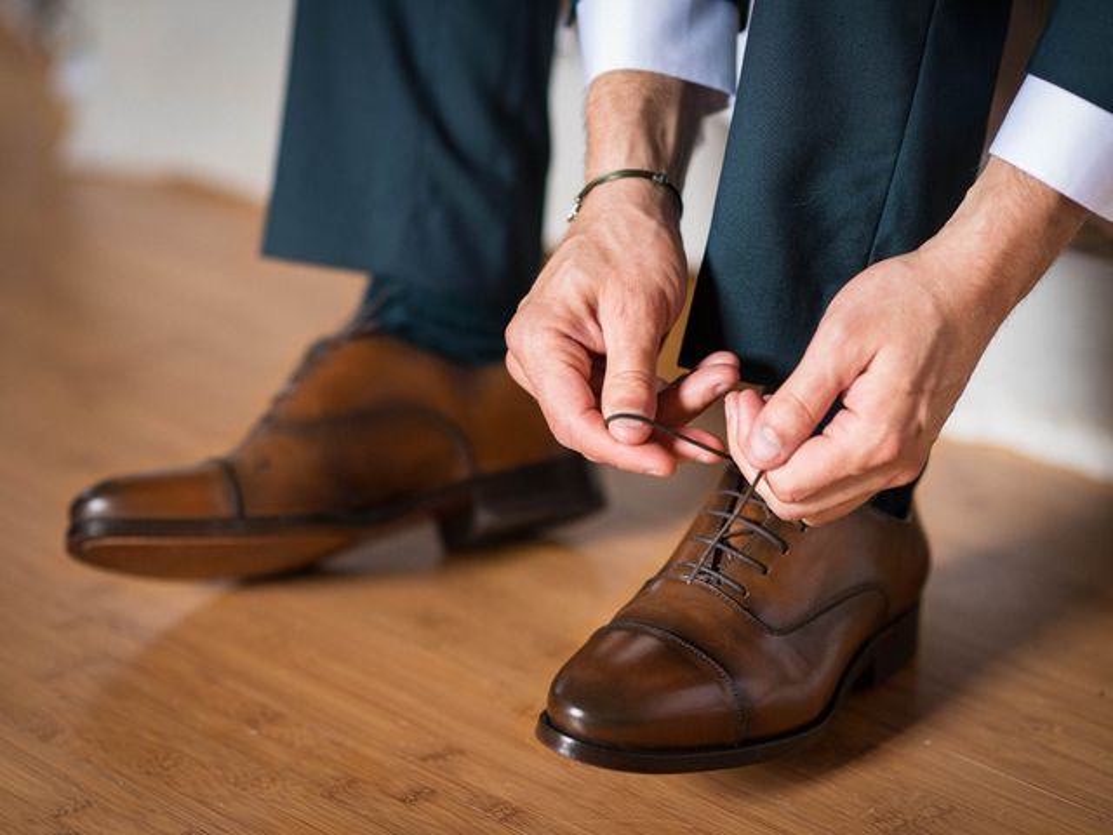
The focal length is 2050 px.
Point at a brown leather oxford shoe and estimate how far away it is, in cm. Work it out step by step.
Position in the image: (343, 472)
Opposite edges: (72, 529), (546, 430)
Apparent size = √((546 - 72)² + (529 - 430)²) = 484 px
Physical size ≈ 26.8 cm
Depth = focal length × physical size / apparent size = 2050 × 26.8 / 484 = 113.5 cm
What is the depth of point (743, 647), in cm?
92.4
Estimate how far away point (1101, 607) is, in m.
1.131
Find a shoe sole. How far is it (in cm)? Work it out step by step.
Position in the image: (338, 534)
Opposite edges: (72, 555), (599, 493)
Apparent size = √((599 - 72)² + (555 - 493)²) = 531 px
Physical size ≈ 28.8 cm
Depth = focal length × physical size / apparent size = 2050 × 28.8 / 531 = 111.2 cm
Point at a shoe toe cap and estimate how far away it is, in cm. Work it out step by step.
Position in the image: (644, 693)
Opposite edges: (553, 682), (738, 705)
Apparent size = √((738 - 553)² + (705 - 682)²) = 186 px
Physical size ≈ 8.1 cm
Depth = focal length × physical size / apparent size = 2050 × 8.1 / 186 = 89.3 cm
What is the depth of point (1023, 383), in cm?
136.3
